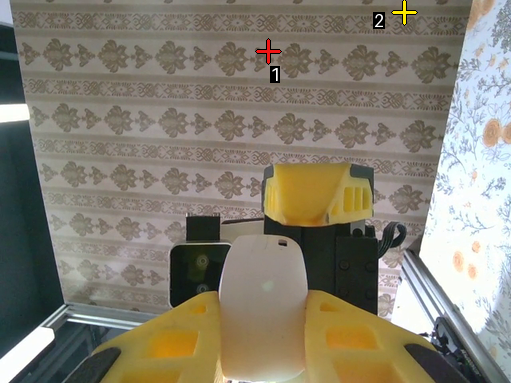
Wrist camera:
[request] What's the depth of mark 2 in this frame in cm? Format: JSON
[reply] {"result_cm": 59.8}
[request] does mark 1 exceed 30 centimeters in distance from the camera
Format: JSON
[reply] {"result": true}
